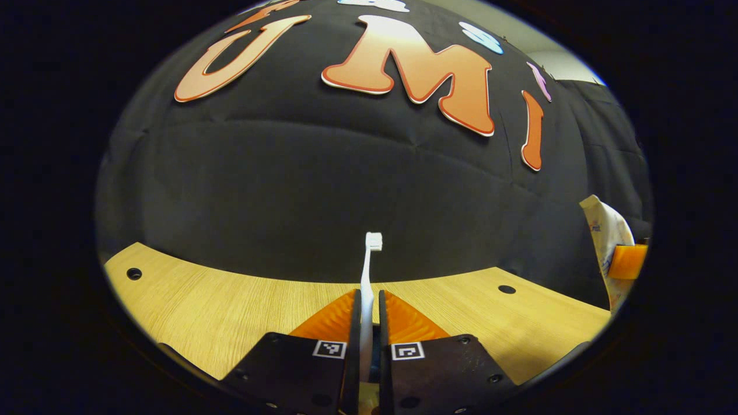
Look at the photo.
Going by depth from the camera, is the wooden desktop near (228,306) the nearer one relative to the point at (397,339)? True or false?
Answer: False
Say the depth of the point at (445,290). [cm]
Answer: 36.9 centimetres, roughly.
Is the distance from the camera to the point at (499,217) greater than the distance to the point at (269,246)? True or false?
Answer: True
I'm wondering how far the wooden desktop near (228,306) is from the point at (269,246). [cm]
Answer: It comes to 14.4 centimetres.
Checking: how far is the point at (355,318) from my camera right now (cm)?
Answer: It's roughly 9.1 centimetres from the lens.
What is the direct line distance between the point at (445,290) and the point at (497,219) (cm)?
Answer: Just about 26.1 centimetres.
